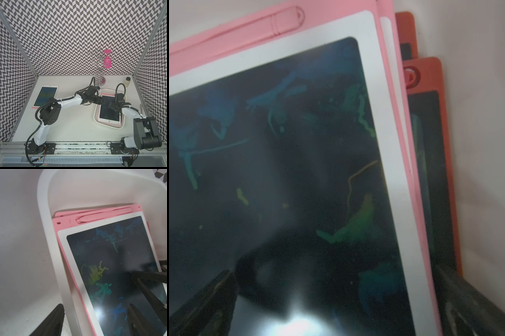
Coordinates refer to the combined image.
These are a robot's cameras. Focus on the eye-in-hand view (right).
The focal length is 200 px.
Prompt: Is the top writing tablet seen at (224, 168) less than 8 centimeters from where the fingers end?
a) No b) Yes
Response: b

